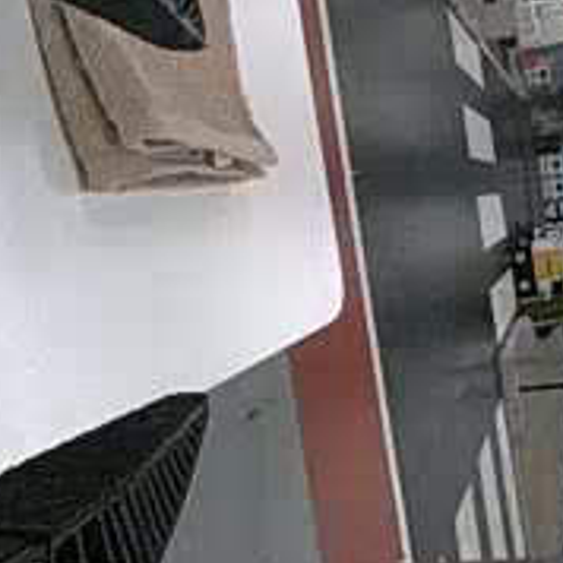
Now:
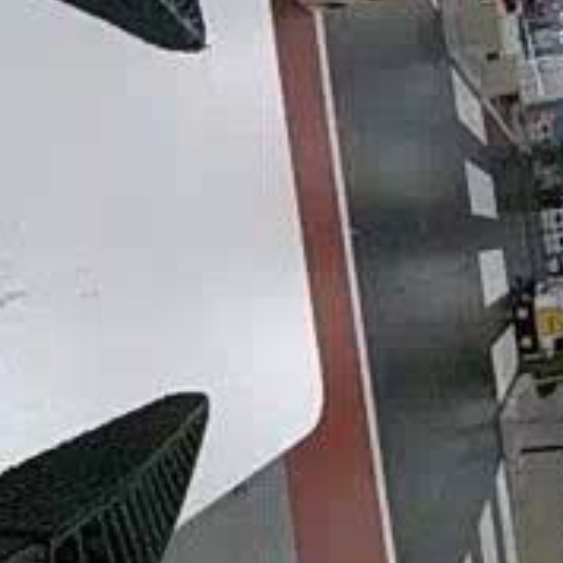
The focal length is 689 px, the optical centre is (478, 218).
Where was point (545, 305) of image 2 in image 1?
[543, 249]
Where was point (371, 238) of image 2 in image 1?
[371, 185]
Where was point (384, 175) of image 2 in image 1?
[384, 119]
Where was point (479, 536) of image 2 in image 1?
[479, 469]
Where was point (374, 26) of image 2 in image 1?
out of view
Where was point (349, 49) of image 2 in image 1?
out of view
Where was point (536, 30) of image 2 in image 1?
out of view
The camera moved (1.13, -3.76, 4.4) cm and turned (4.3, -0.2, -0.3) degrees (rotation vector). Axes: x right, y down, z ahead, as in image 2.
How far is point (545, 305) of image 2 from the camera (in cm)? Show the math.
Same point in image 1: (543, 249)
Lens distortion: small
Corrected for the turn = (543, 249) rotated by (-4.3, 0.2, 0.3) degrees = (546, 301)
Shift in y = 301 - 305 = -4 px, too small to triangulate
Depth ≈ 903.8 cm
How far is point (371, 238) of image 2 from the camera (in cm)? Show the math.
Same point in image 1: (371, 185)
Lens distortion: small
Corrected for the turn = (371, 185) rotated by (-4.3, 0.2, 0.3) degrees = (374, 236)
Shift in x = 374 - 371 = 3 px, too small to triangulate
Depth ≈ 363.6 cm
